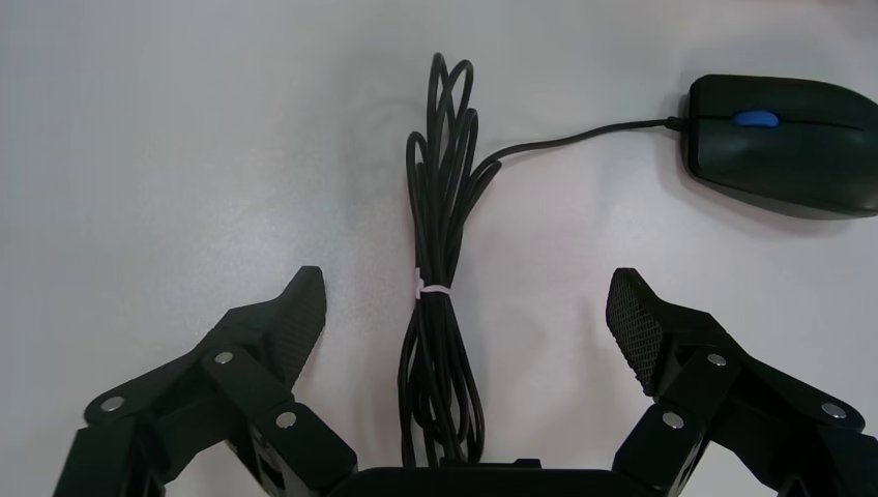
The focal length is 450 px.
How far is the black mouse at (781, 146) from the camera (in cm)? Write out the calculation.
True size ≈ 6.0 cm
Edge pixels: (777, 210), (787, 79)
Size in pixels = √((787 - 777)² + (210 - 79)²) = 131 px
Depth = focal length · true size / size in pixels = 450 · 6.0 / 131 = 20.6 cm
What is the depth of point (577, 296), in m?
0.187
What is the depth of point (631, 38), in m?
0.219
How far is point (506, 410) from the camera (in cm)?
17.3
